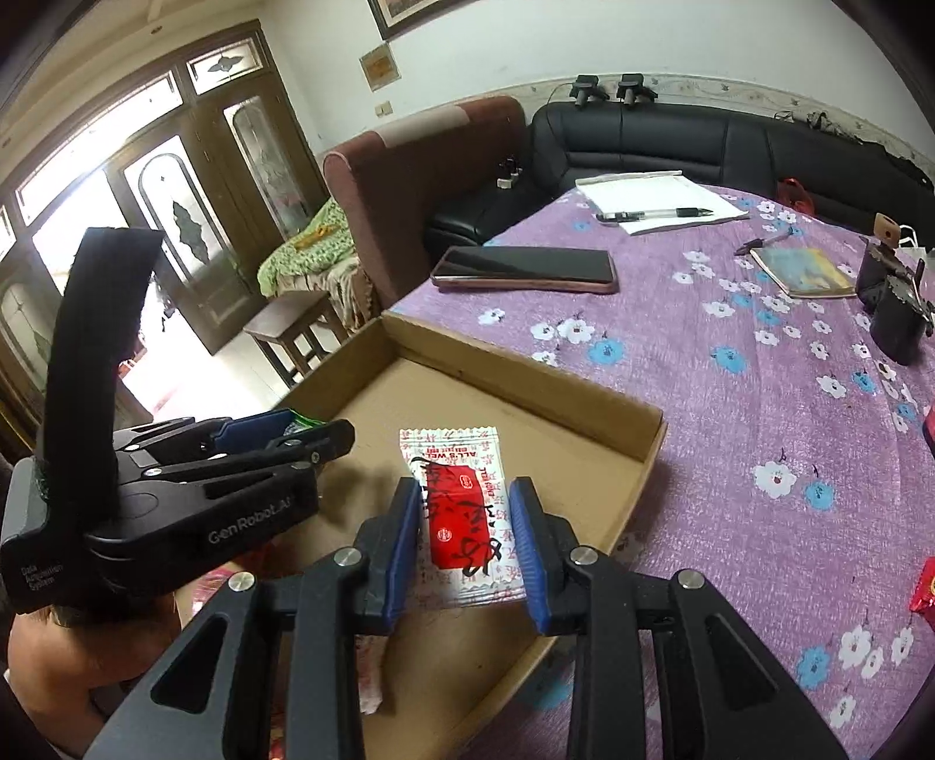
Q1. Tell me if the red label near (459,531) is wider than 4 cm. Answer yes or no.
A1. No.

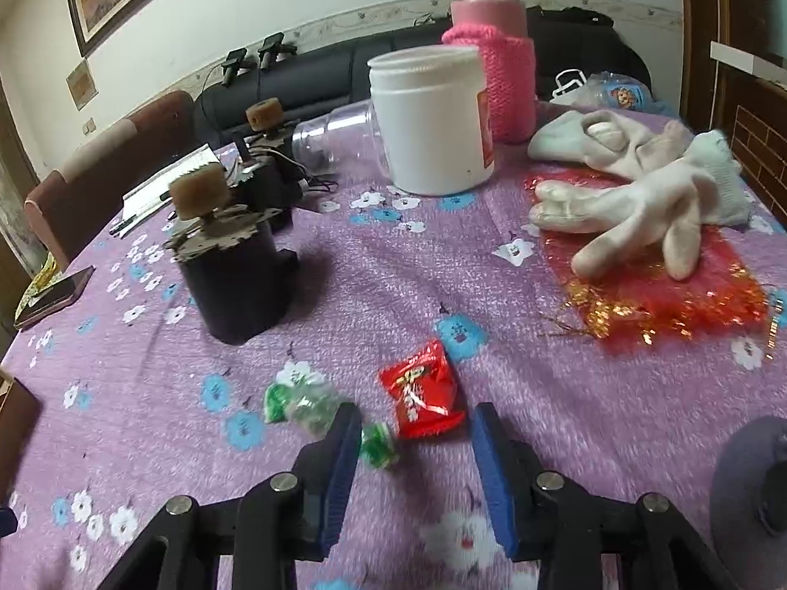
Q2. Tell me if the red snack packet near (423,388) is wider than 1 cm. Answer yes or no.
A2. Yes.

